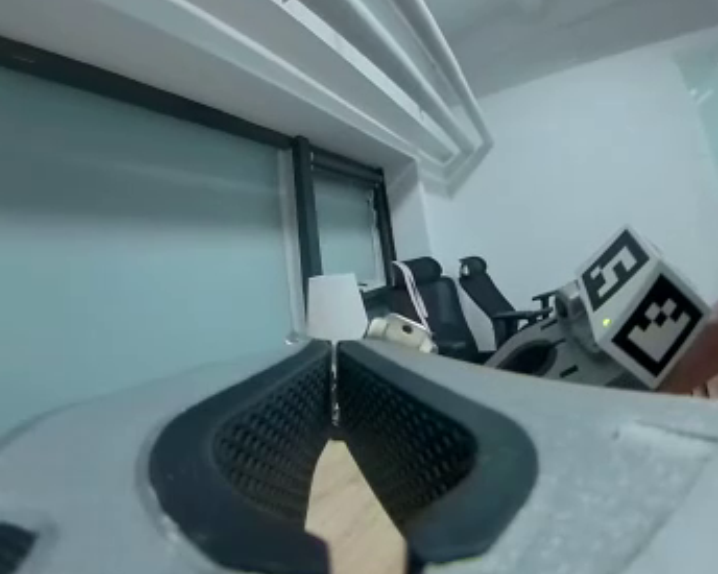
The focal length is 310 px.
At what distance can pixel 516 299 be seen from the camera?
8.778 feet

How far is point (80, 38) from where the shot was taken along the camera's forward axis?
0.46 m

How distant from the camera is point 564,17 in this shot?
1.93 metres

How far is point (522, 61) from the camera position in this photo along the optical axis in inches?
88.04

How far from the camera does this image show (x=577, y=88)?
81.81 inches

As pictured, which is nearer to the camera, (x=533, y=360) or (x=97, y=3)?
(x=533, y=360)

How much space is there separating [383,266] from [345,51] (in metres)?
1.36

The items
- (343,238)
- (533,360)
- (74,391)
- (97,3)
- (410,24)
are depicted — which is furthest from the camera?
(343,238)

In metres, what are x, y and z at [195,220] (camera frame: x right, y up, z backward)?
(-0.582, 0.214, -1.019)

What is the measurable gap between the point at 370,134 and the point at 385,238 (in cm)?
79.1

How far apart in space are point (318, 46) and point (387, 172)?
3.914ft

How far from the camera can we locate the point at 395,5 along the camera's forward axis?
79.2cm

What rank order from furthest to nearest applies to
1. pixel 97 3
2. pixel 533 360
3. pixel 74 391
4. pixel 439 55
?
pixel 439 55 → pixel 74 391 → pixel 97 3 → pixel 533 360

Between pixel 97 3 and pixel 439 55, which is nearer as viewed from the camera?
pixel 97 3

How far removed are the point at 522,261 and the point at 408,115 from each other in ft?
5.39

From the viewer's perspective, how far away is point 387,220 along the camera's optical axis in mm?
2122

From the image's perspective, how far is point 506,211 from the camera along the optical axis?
2.61 m

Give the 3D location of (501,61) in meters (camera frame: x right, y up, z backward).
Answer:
(1.416, 2.009, -2.328)

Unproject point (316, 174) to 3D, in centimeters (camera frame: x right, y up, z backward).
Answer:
(-22.7, 59.4, -159.2)

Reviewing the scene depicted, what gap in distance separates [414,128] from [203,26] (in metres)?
1.54

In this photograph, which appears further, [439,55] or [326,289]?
[439,55]

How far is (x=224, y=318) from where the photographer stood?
1134mm

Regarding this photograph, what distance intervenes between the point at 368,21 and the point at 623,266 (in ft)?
3.81
